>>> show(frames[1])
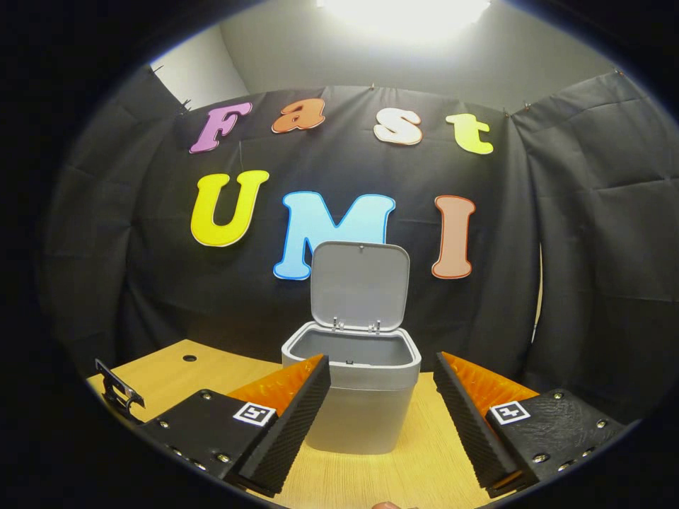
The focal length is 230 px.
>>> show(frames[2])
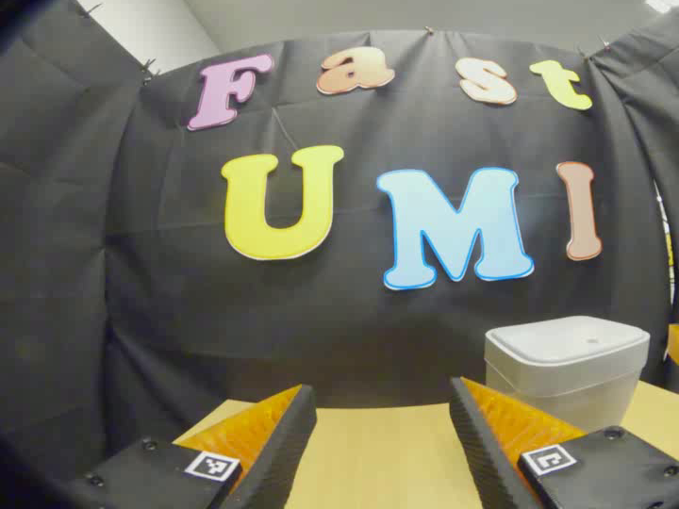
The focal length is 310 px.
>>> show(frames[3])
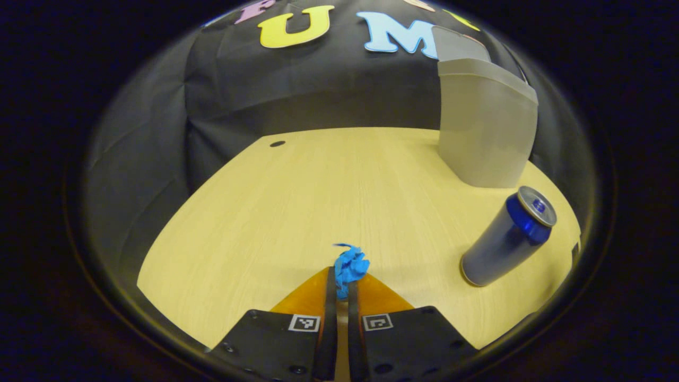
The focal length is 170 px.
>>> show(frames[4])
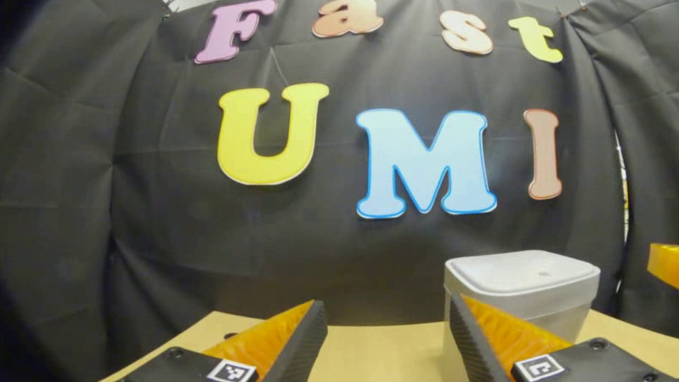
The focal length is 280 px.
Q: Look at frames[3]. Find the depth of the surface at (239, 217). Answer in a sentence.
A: The depth of the surface at (239, 217) is 26.3 cm.
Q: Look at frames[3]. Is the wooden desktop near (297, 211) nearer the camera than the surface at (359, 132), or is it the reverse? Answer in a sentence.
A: Out of the wooden desktop near (297, 211) and the surface at (359, 132), closest to the camera is the wooden desktop near (297, 211).
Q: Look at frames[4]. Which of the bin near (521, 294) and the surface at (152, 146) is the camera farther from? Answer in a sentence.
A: Comparing how far the bin near (521, 294) and the surface at (152, 146) are from the camera, the farther is the surface at (152, 146).
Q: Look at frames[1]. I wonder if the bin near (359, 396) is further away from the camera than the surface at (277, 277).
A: No
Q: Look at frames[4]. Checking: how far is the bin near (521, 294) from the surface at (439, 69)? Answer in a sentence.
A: The Euclidean distance from the bin near (521, 294) to the surface at (439, 69) measures 76.9 cm.
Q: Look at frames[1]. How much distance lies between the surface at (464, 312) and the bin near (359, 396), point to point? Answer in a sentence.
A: Going straight from the surface at (464, 312) to the bin near (359, 396) covers 58.5 cm.
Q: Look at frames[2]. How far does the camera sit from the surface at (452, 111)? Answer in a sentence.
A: The surface at (452, 111) has a depth from the camera of 61.6 cm.
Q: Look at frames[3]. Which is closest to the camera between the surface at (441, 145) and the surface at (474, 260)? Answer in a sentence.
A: The surface at (441, 145) and the surface at (474, 260) differ in depth, and the closer of them is the surface at (474, 260).
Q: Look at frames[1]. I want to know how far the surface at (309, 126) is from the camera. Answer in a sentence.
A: The distance from the camera to the surface at (309, 126) is 75.7 cm.
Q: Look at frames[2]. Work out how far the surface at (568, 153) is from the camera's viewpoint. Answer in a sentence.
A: The distance from the camera to the surface at (568, 153) is 56.9 cm.
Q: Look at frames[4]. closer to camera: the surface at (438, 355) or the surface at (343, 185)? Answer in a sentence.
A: Of the surface at (343, 185) and the surface at (438, 355), the one nearer the lens is the surface at (438, 355).
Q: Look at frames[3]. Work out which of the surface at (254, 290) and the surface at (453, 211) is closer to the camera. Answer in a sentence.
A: When the surface at (254, 290) and the surface at (453, 211) are compared by distance to the camera, the closer is the surface at (254, 290).
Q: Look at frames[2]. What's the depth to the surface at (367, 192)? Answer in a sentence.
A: In camera coordinates, the surface at (367, 192) has a depth of 62.9 cm.
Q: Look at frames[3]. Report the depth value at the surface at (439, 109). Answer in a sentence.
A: The distance from the camera to the surface at (439, 109) is 53.1 cm.
